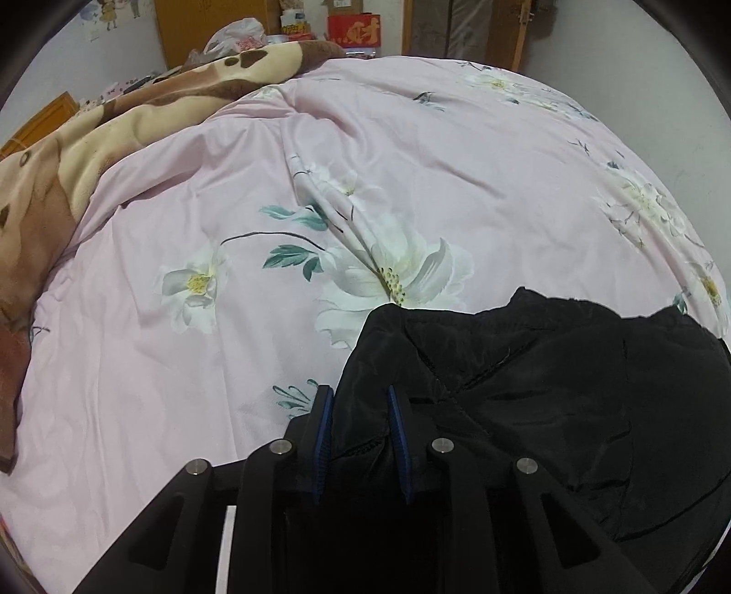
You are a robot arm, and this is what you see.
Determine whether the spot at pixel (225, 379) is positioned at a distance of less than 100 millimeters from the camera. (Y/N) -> N.
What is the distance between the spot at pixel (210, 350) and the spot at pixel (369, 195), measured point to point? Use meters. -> 0.204 meters.
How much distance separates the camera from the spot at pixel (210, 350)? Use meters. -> 0.196 meters.
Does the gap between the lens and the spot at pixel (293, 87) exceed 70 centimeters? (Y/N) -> N.
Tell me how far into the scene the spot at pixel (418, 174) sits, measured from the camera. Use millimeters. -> 287 millimeters.
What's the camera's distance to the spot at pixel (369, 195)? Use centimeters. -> 26.1 centimeters.
